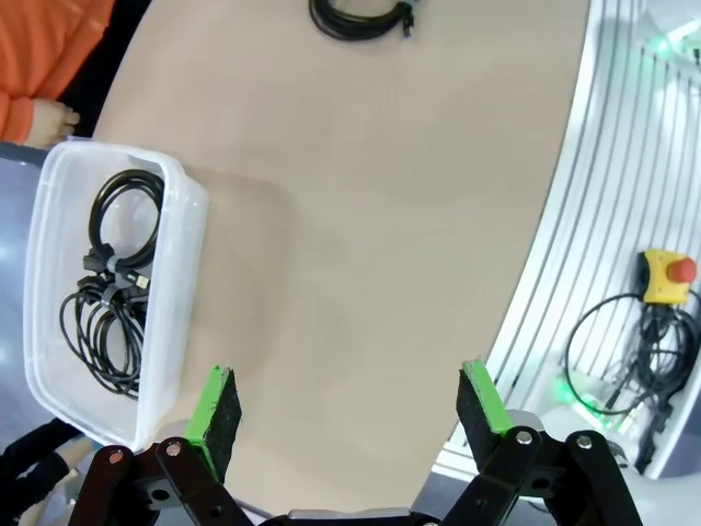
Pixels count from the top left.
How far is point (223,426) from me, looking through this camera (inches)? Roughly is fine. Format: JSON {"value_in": 5}
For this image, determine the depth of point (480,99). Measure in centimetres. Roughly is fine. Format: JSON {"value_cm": 40}
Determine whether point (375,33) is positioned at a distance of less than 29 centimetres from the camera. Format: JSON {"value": false}
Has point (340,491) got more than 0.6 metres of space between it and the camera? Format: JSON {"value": false}
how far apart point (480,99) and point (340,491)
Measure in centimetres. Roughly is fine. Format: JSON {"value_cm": 51}
